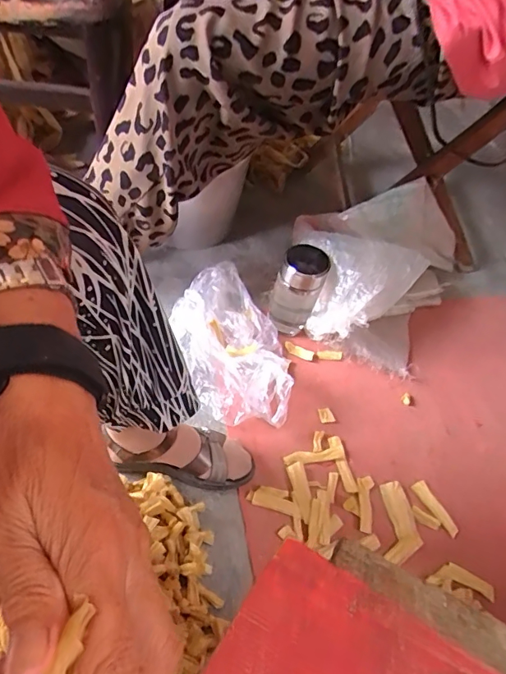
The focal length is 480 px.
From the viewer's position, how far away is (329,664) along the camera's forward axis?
0.667ft

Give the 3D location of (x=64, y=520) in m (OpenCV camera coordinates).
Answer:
(-0.067, 0.065, 0.154)

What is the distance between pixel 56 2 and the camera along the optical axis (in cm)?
57.9

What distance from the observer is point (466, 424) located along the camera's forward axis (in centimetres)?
83.7

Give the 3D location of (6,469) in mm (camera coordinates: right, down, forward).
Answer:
(-90, 49, 160)

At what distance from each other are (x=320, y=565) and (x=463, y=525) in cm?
59.4

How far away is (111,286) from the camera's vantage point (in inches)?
14.09

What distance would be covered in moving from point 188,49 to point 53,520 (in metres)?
0.532

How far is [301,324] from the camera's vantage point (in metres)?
0.888

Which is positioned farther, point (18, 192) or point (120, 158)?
point (120, 158)

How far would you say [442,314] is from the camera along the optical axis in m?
0.980

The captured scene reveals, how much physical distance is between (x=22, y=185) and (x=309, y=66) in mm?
434

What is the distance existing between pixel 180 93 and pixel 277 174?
557 mm

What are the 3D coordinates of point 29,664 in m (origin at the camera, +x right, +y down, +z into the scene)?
(-0.066, 0.097, 0.120)

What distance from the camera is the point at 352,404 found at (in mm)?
826

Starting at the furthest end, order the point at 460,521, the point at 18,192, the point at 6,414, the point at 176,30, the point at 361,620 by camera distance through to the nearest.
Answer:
1. the point at 460,521
2. the point at 176,30
3. the point at 18,192
4. the point at 361,620
5. the point at 6,414

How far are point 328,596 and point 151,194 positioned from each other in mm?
572

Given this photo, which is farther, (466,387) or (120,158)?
(466,387)

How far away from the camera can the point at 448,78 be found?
0.642 m

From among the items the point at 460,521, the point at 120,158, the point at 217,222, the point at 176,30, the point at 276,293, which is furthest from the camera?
the point at 217,222

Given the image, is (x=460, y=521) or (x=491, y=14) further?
(x=460, y=521)

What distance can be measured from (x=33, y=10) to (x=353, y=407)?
678 mm

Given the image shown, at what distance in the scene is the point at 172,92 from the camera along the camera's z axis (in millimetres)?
583
